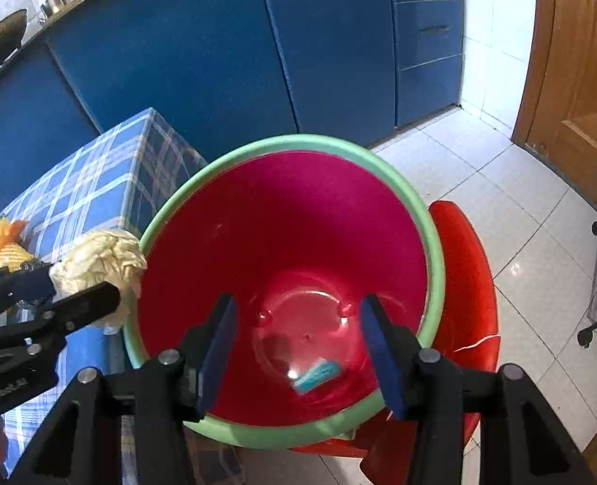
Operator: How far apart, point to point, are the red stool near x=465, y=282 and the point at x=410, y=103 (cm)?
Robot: The distance is about 91.8 cm.
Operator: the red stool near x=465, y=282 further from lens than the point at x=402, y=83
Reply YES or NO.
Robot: NO
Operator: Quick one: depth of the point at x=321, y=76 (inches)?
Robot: 27.3 in, roughly.
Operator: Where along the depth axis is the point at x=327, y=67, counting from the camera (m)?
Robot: The camera is 0.680 m from the point at x=327, y=67.
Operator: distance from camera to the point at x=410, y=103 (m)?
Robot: It's about 0.913 m away.
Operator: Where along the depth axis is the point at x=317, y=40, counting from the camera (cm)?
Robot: That's 60.8 cm.
